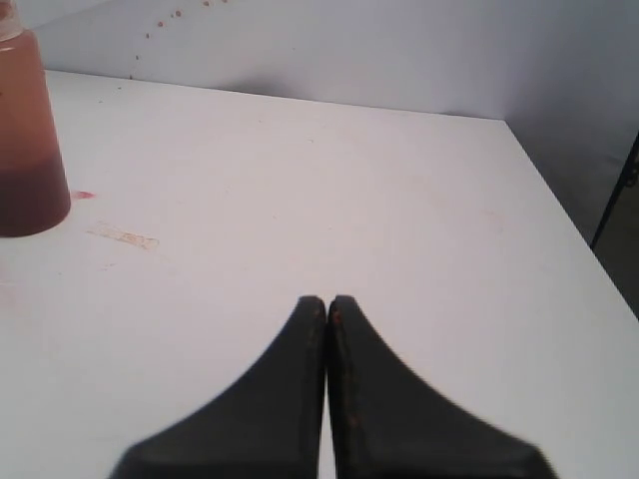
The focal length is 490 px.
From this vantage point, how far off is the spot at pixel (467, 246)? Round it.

About 45cm

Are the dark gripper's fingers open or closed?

The gripper's fingers are closed.

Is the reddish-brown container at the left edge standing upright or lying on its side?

The reddish-brown container is standing upright.

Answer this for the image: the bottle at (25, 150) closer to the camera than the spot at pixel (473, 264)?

Yes

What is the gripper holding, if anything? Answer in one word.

Nothing

